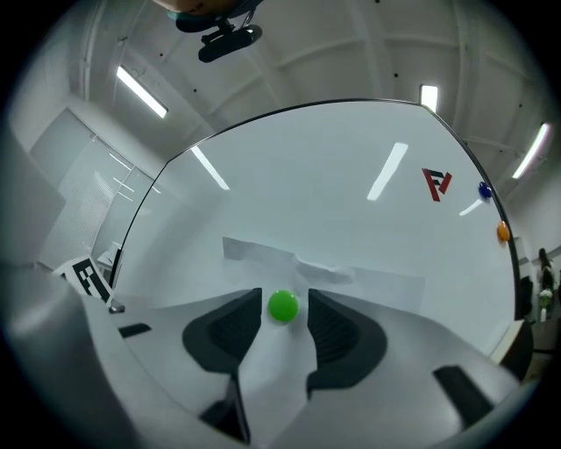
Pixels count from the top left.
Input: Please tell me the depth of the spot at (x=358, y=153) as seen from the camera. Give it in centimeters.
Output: About 17.9cm.
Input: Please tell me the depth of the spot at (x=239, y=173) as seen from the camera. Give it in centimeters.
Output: About 25.0cm.
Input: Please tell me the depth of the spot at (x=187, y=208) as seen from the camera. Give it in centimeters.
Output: About 26.5cm.
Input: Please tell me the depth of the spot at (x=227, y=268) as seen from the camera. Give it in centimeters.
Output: About 16.2cm.
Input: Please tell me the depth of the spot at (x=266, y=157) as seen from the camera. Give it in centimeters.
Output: About 24.5cm.
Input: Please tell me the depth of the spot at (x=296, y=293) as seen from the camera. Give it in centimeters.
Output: About 12.2cm.
